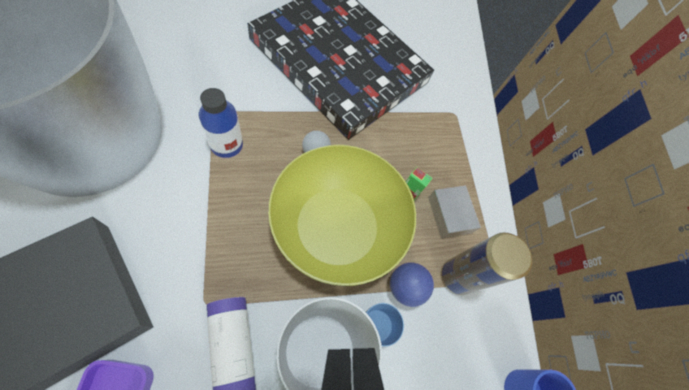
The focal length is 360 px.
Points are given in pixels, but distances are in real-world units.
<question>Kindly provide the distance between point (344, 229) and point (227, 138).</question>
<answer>20.5 cm</answer>
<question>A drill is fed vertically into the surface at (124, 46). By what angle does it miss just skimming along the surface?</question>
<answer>1°</answer>
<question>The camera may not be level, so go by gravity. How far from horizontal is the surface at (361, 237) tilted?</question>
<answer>0°</answer>
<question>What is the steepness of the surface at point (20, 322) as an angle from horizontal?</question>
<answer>0°</answer>
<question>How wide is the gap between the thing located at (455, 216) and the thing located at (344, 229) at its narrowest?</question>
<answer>6.1 cm</answer>
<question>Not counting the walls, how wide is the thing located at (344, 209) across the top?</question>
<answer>18.5 cm</answer>
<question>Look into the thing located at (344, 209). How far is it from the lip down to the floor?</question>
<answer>6.5 cm</answer>
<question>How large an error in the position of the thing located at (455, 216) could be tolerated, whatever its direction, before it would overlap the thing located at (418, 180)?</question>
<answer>1.6 cm</answer>
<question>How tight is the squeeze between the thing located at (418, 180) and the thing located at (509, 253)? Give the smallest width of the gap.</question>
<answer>9.8 cm</answer>
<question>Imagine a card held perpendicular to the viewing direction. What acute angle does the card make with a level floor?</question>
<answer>24°</answer>
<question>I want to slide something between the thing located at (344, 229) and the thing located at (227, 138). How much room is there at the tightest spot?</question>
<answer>9.1 cm</answer>
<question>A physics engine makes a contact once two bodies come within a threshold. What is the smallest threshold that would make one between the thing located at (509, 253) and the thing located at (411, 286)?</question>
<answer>2.6 cm</answer>
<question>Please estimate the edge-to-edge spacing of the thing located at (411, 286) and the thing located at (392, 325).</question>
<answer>1.2 cm</answer>
